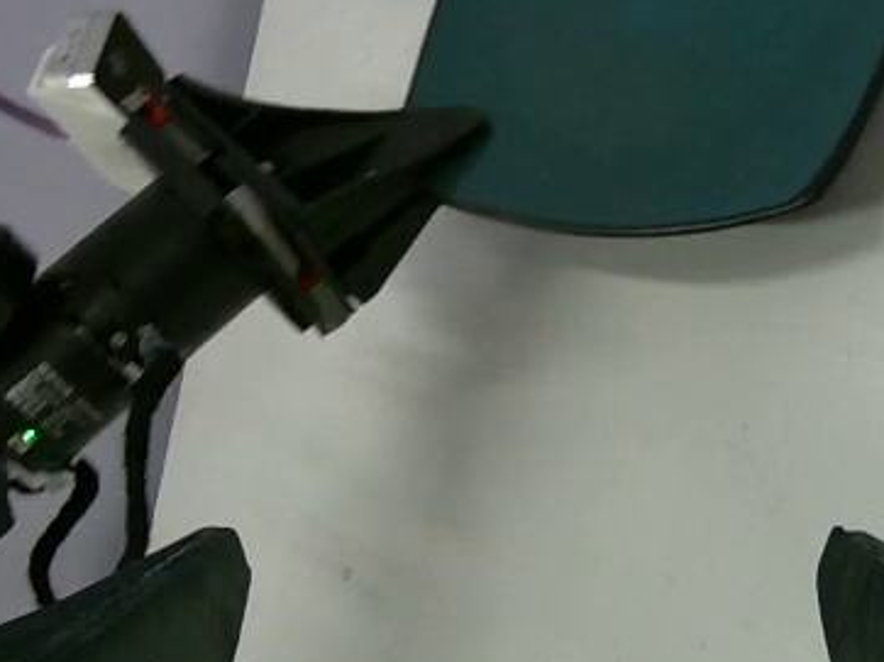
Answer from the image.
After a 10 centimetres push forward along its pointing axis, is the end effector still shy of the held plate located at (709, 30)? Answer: yes
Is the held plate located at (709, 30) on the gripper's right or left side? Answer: Right!
